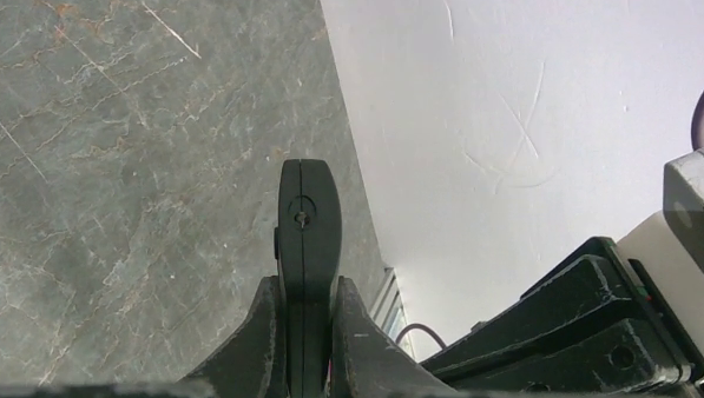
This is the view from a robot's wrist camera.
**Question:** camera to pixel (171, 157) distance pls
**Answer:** Pixel (171, 157) sits about 36.7 centimetres away.

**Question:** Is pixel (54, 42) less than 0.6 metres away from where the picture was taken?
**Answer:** Yes

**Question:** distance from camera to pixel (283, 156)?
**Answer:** Roughly 54.4 centimetres.

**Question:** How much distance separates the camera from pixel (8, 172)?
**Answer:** 24.5 centimetres, roughly.

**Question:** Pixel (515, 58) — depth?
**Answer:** It's roughly 71.8 centimetres from the lens.

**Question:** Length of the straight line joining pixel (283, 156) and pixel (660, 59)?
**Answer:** Around 49.8 centimetres, point to point.

